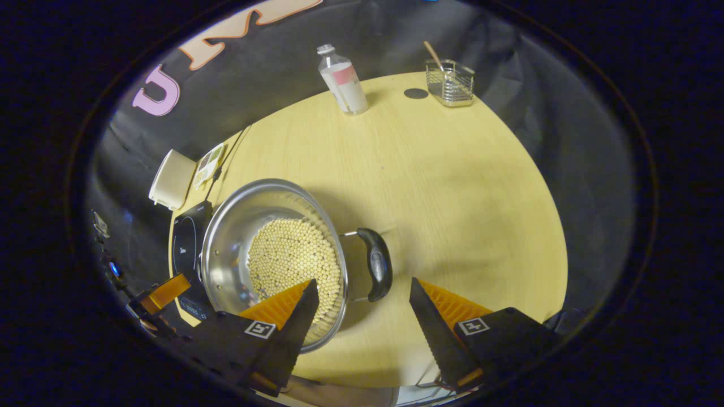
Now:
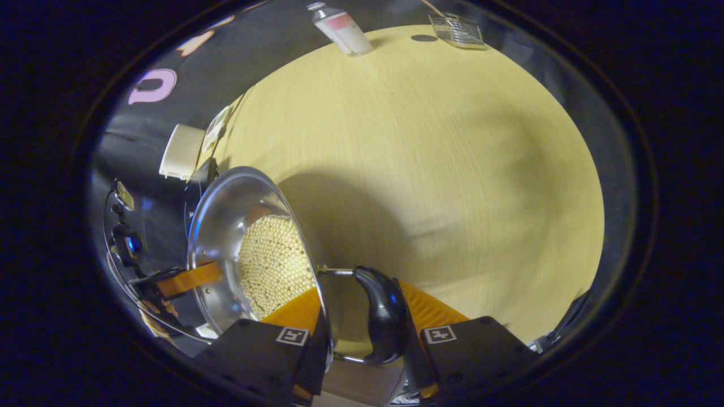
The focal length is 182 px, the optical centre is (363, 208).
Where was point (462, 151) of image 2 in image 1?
[442, 221]
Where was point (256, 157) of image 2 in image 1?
hidden
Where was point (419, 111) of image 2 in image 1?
[408, 184]
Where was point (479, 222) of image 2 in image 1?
[455, 278]
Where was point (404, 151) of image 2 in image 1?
[394, 222]
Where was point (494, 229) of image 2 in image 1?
[468, 283]
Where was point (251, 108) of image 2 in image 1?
[247, 153]
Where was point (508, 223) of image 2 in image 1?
[479, 277]
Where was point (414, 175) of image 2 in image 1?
[402, 244]
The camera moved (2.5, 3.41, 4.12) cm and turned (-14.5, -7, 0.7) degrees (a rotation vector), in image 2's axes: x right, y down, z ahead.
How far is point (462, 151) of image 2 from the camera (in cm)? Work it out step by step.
Same point in image 1: (442, 221)
Lens distortion: too large to triangulate
Depth ≈ 16.8 cm
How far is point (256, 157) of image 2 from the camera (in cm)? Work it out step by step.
Same point in image 1: hidden, so can't triangulate
Depth ≈ 29.6 cm
